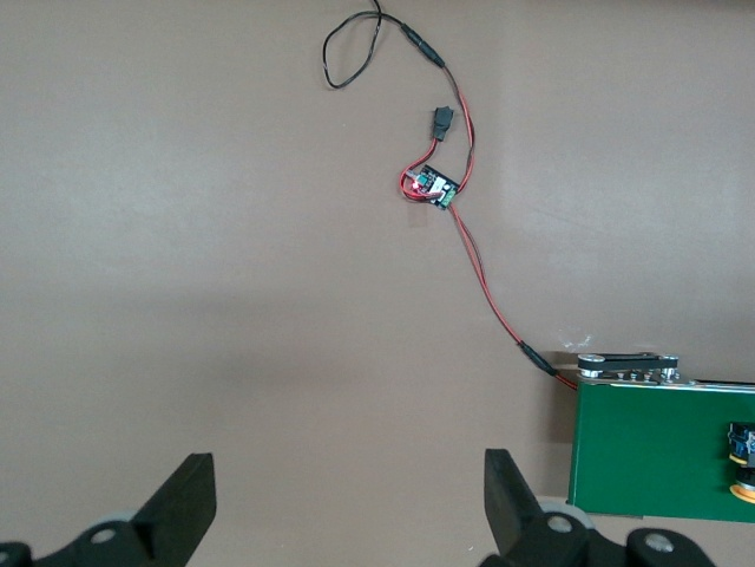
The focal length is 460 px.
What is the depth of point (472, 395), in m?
0.577
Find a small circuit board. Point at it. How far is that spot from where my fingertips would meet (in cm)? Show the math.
Where the fingertips would meet: pixel (352, 461), depth ~ 16.4 cm
Small circuit board: pixel (431, 182), depth ~ 54.5 cm
Ahead = object depth - fingertip depth = 54.5 - 16.4 = 38.1 cm
Right of the fingertips ~ 7.0 cm
Down from the fingertips ~ -18.9 cm
Total distance = sqrt(ahead**2 + right**2 + down**2) = sqrt(38.1**2 + 7.0**2 + (-18.9)**2) = 43.1 cm
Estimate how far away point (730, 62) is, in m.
0.526
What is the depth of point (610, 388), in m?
0.500
